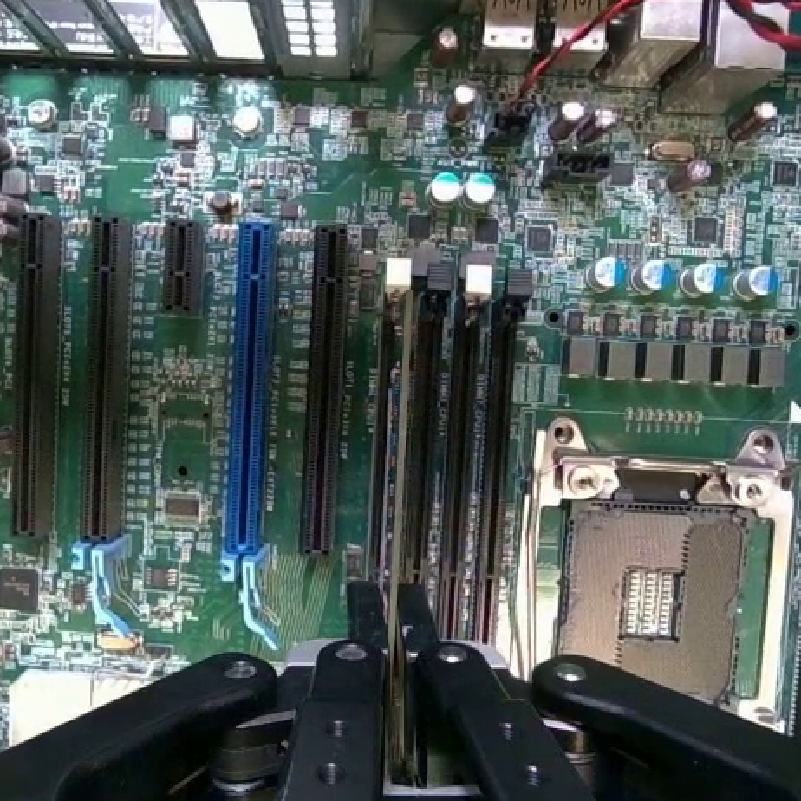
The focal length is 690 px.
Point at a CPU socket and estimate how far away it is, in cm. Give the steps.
Position in the image: (656, 583)
Edges: (520, 532), (789, 582)
Size in the image = sqrt((789 - 520)^2 + (582 - 532)^2) = 274 px
Real size ≈ 7.9 cm
Depth = focal length * real size / size in the image = 690 * 7.9 / 274 = 19.9 cm
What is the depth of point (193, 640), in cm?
19.9
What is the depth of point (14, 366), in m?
0.192
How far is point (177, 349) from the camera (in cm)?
19.5
